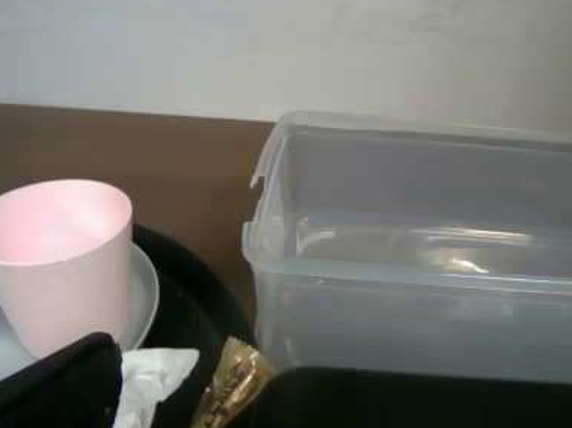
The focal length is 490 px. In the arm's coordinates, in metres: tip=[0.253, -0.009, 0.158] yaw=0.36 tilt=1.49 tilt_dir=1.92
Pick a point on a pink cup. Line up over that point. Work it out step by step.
Pink cup: pixel (53, 273)
Where the gripper would land: below the picture
Offset right in the picture: about -0.145 m
Offset up in the picture: about 0.126 m
Picture right, in the arm's axes = (cos(yaw), sin(yaw)) = (cos(0.36), sin(0.36)) = (0.936, 0.352)
Picture up, in the arm's axes = (-sin(yaw), cos(yaw)) = (-0.352, 0.936)
Move = offset right * picture right + offset up * picture up = -0.145 * (0.936, 0.352) + 0.126 * (-0.352, 0.936) = (-0.180, 0.067) m
Goal = tip + move = (0.253, -0.009) + (-0.180, 0.067) = (0.073, 0.058) m
Distance to move = sqrt((-0.180)^2 + 0.067^2) = 0.192 m
Lined up already (within 0.02 m)? 0.192 >= 0.02, so no
